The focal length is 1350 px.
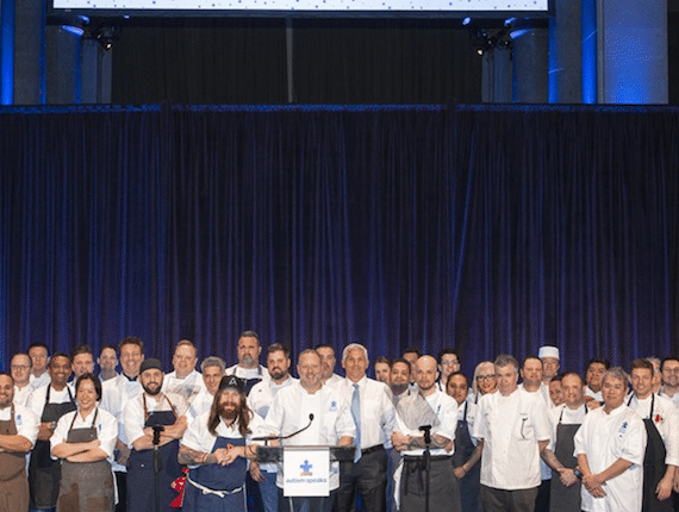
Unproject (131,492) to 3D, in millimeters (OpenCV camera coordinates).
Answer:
(-1323, 1502, 8648)

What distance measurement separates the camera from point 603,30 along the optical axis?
45.6ft

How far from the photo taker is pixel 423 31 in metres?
19.7

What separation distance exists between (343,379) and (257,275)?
9.71 feet

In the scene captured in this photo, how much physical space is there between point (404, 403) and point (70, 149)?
4.45 m

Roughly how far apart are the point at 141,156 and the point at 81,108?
0.69m

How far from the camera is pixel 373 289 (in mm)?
11507

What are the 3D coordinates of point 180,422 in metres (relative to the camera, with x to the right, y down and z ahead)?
(-1.00, 1.04, 8.50)

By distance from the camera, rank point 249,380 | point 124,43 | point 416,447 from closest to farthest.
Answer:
1. point 416,447
2. point 249,380
3. point 124,43

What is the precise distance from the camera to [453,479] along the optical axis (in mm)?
8490

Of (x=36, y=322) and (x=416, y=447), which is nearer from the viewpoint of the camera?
(x=416, y=447)

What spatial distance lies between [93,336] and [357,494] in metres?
2.79

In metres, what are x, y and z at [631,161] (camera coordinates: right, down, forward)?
(2.53, -0.82, 11.68)

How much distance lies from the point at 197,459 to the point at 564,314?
14.2 ft

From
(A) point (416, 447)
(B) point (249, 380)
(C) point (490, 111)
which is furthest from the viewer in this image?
(C) point (490, 111)

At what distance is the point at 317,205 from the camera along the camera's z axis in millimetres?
11585

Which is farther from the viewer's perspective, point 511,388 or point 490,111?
point 490,111

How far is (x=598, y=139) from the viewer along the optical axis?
11715 mm

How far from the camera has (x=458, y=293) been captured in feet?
37.7

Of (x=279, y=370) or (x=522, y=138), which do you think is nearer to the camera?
(x=279, y=370)

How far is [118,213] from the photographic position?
11.5 meters

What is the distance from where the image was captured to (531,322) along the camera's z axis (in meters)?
11.5

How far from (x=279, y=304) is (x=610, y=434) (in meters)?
3.82
